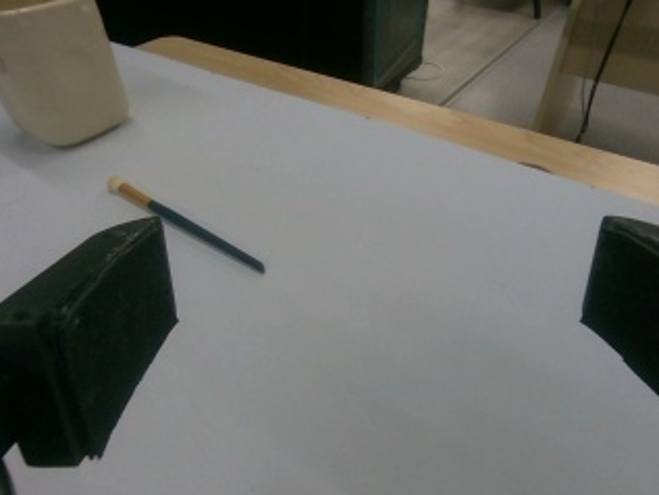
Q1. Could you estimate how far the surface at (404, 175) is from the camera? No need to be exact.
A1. It's 0.36 meters away.

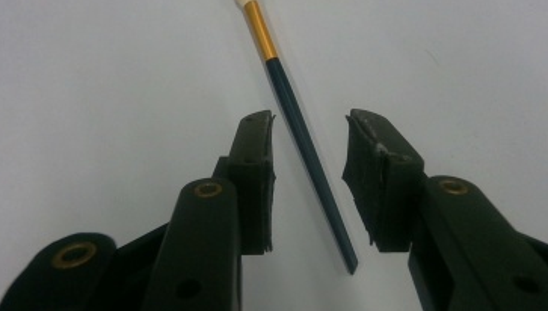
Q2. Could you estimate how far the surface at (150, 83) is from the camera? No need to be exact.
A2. It's 0.17 meters away.

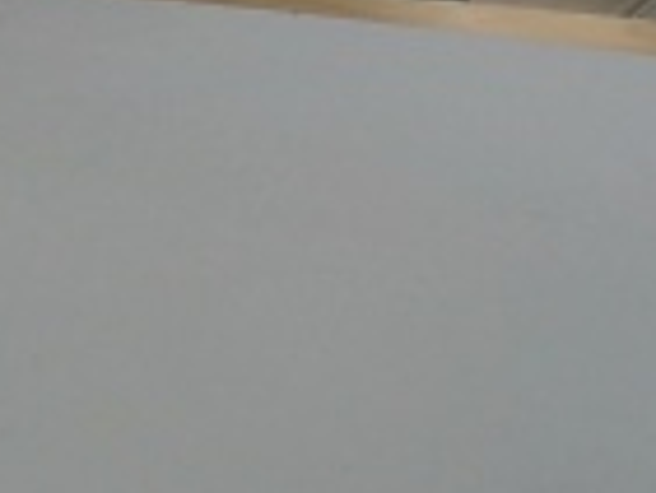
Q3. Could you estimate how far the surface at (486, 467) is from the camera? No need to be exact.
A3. It's 0.22 meters away.

